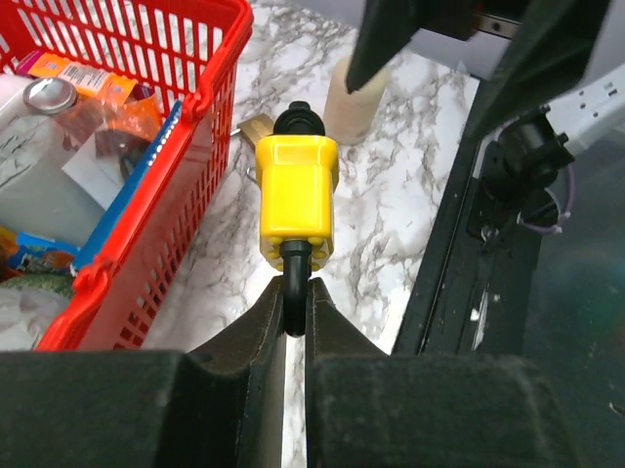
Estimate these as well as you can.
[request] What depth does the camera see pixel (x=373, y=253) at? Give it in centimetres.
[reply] 53.5 centimetres or so.
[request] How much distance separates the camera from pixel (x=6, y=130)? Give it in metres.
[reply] Roughly 0.357 metres from the viewpoint.
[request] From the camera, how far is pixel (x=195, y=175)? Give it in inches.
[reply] Close to 15.9 inches.
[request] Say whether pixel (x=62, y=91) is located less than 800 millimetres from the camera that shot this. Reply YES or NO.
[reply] YES
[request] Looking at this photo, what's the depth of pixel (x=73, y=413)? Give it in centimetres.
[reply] I'd estimate 3.1 centimetres.
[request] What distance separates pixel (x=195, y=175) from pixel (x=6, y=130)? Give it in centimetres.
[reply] It's about 17.6 centimetres.
